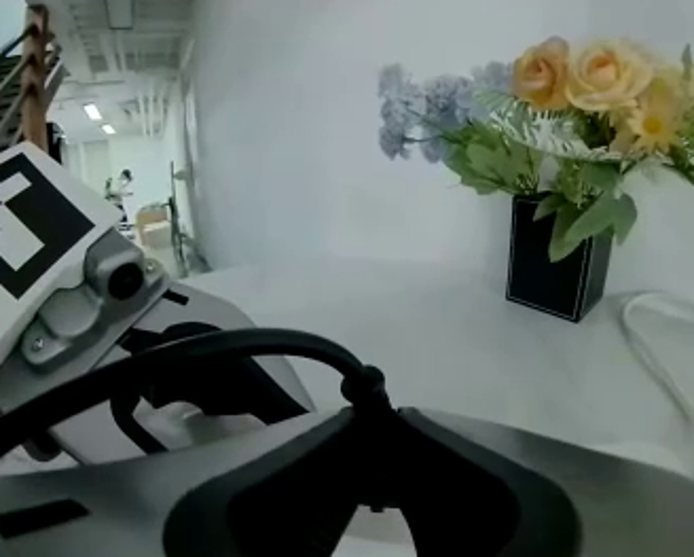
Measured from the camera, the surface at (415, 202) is 0.565 m away.
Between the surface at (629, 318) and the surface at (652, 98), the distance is 0.242 m.
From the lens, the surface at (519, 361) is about 0.245 m away.
